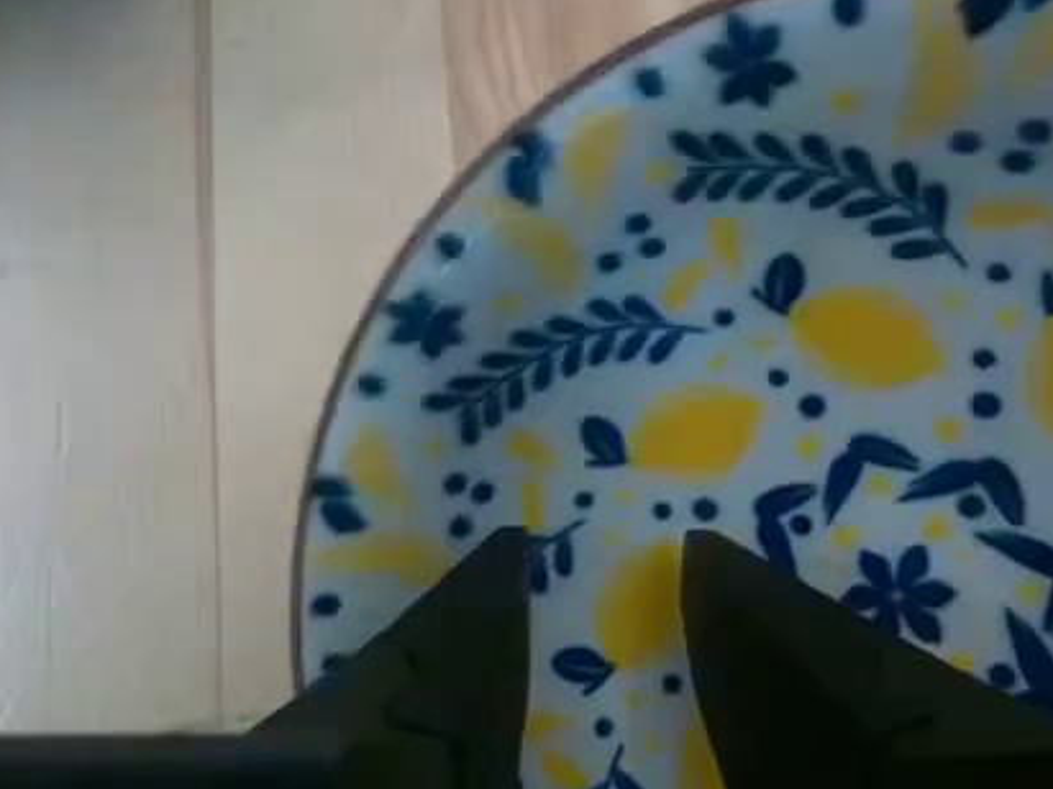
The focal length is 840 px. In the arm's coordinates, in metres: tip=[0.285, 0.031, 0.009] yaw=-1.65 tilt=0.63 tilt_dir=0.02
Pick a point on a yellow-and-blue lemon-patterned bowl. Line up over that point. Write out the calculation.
Yellow-and-blue lemon-patterned bowl: at (908, 390)
Where the gripper would land: (609, 569)
Gap right in the picture ≈ 0.042 m
Gap up in the picture ≈ 0.023 m
Picture right, in the arm's axes = (cos(yaw), sin(yaw)) = (cos(-1.65), sin(-1.65)) = (-0.079, -0.997)
Picture up, in the arm's axes = (-sin(yaw), cos(yaw)) = (0.997, -0.079)
Move = gap right * picture right + gap up * picture up = 0.042 * (-0.079, -0.997) + 0.023 * (0.997, -0.079) = (0.020, -0.044) m
New position = tip + move = (0.285, 0.031) + (0.020, -0.044) = (0.305, -0.013) m
Length of the move = sqrt(0.020^2 + (-0.044)^2) = 0.048 m
Lined up already (within 0.02 m)? 0.048 >= 0.02, so no
